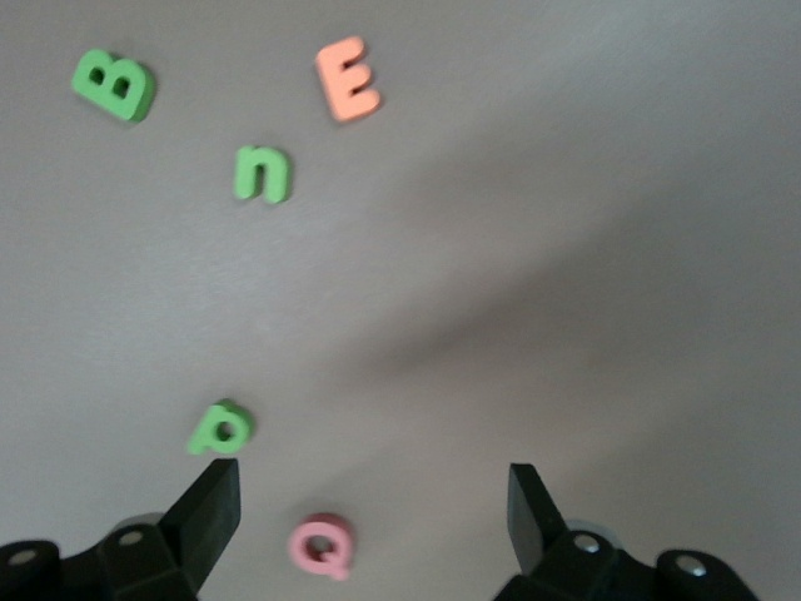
Would pulling the orange letter near 343,78 toward the green letter near 120,87 mean dragging it to the left in the image? Answer: yes
Which direction, left or right, would the green letter near 120,87 travel in this view if relocated to the gripper's other side? Answer: right
